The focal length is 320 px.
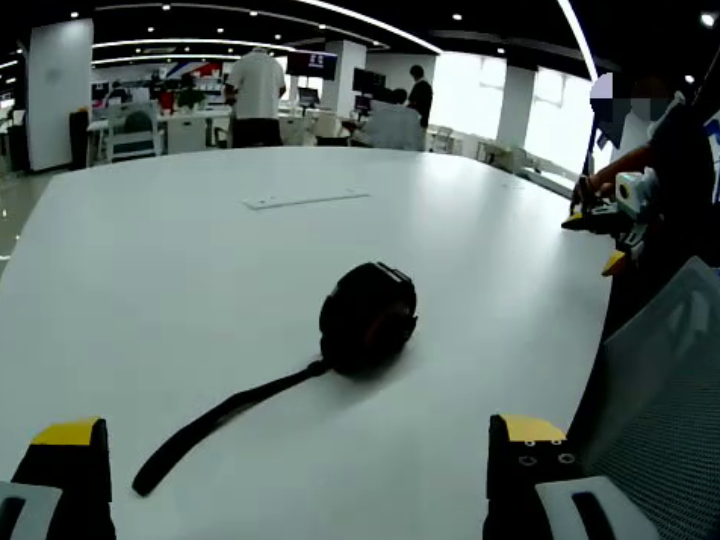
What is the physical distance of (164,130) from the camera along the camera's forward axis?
2453mm

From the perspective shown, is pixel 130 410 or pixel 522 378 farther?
pixel 522 378

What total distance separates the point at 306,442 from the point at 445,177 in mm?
1123

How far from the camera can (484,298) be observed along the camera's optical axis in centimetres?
42.7

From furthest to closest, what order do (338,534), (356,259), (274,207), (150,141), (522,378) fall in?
(150,141) > (274,207) > (356,259) > (522,378) > (338,534)

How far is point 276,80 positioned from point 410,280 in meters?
3.022

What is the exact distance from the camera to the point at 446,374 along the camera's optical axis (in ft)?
0.956

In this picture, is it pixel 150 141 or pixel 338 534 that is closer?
pixel 338 534

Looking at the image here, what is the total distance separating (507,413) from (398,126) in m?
1.936

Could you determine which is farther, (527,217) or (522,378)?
(527,217)

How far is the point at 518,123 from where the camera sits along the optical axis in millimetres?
5203

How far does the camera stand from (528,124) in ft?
16.629

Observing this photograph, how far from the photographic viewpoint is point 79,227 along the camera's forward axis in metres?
0.391

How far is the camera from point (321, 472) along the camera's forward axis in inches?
7.39

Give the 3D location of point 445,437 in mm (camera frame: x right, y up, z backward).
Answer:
(73, -134, -229)

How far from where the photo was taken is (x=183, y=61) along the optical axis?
205.66 inches

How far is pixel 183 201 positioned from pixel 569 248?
932mm

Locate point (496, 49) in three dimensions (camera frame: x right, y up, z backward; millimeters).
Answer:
(2951, 4365, -4934)

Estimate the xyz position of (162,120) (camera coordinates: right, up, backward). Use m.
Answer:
(-1.724, 1.365, -2.255)

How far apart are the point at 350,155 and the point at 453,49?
6.426 m

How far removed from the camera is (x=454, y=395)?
270 millimetres

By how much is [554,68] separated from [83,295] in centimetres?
682.5

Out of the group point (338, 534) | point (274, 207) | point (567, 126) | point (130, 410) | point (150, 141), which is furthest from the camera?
point (567, 126)
